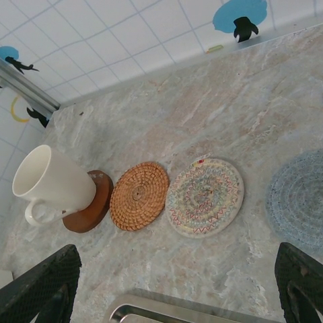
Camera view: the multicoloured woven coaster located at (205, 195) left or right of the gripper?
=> right
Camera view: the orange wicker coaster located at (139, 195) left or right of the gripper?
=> left
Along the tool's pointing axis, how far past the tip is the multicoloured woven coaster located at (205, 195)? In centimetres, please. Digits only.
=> 20.7
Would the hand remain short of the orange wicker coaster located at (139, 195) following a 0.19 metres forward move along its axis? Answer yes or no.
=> yes
